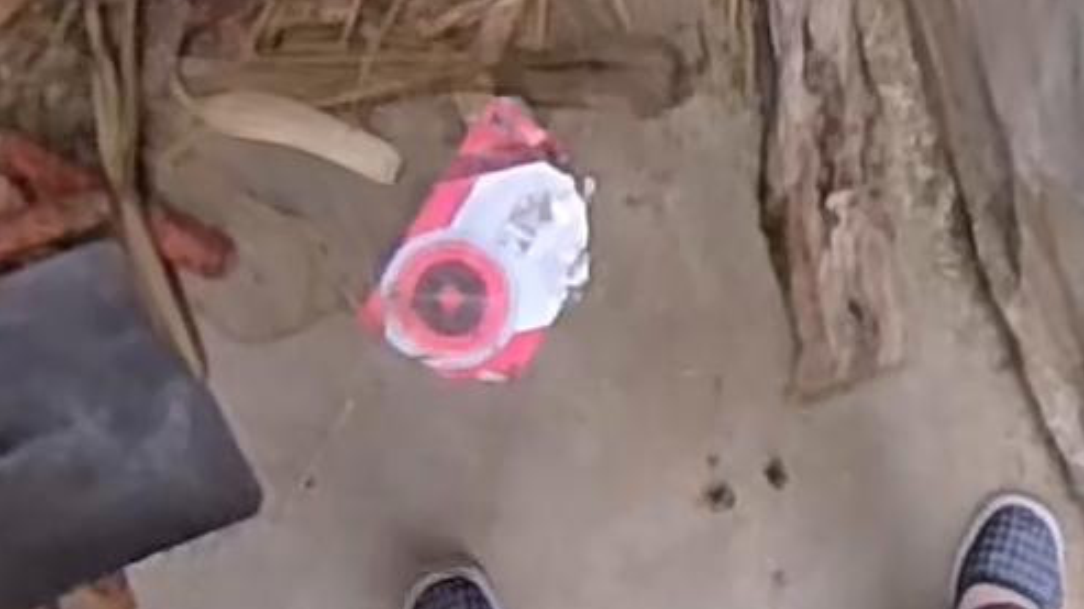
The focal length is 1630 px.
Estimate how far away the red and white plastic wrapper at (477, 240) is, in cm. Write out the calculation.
Endpoints: (543, 126), (406, 359)
True size ~ 20.8 cm
Size in the image = sqrt((543 - 406)**2 + (359 - 126)**2) = 270 px
Distance from the camera = focal length * true size / size in the image = 1630 * 20.8 / 270 = 125.6 cm
